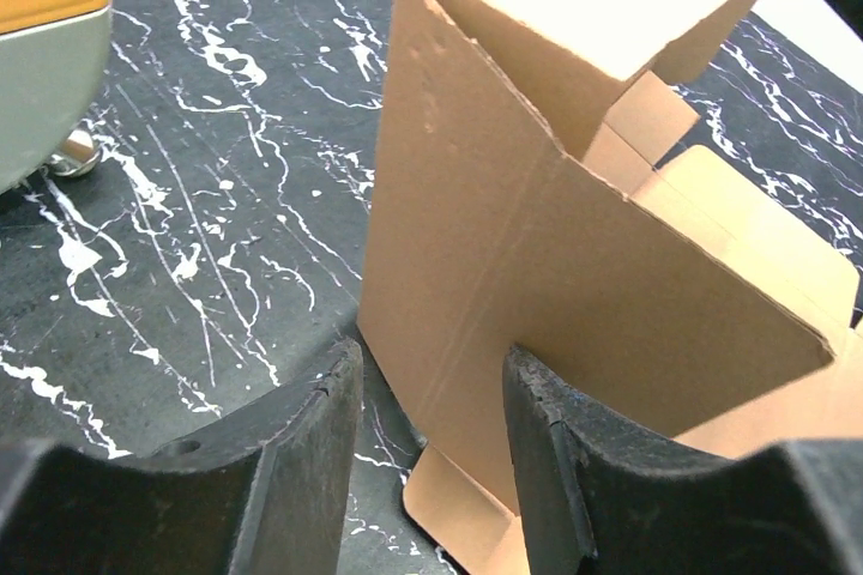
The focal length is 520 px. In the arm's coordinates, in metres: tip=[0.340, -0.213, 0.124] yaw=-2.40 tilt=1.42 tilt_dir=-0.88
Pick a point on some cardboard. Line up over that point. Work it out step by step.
Cardboard: pixel (573, 252)
Where the gripper would land: (368, 446)
Offset right in the image ≈ 0.020 m
Offset up in the image ≈ 0.007 m
Image right, in the arm's axes = (cos(yaw), sin(yaw)) = (cos(-2.40), sin(-2.40)) = (-0.737, -0.675)
Image up, in the arm's axes = (-sin(yaw), cos(yaw)) = (0.675, -0.737)
Move = offset right * image right + offset up * image up = 0.020 * (-0.737, -0.675) + 0.007 * (0.675, -0.737) = (-0.010, -0.019) m
New position = tip + move = (0.340, -0.213) + (-0.010, -0.019) = (0.330, -0.232) m
Distance to move = sqrt((-0.010)^2 + (-0.019)^2) = 0.021 m
Lined up to begin with (within 0.02 m)? 0.021 >= 0.02, so no
